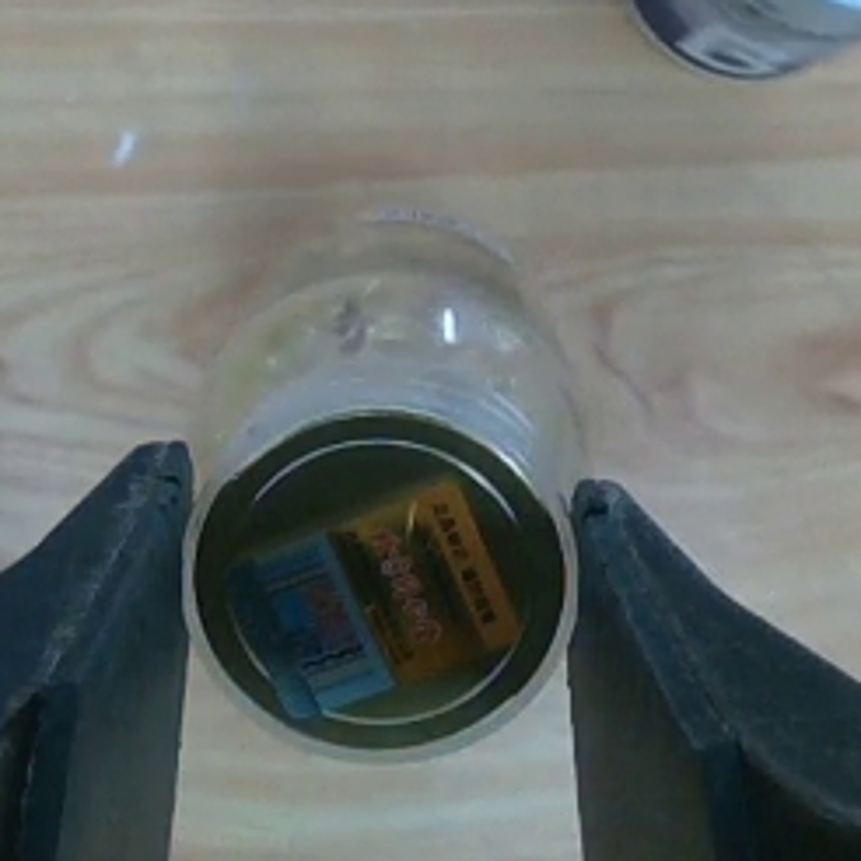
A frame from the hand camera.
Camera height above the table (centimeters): 25
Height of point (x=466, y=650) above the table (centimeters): 12
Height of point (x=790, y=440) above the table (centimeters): 0
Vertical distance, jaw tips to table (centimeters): 10
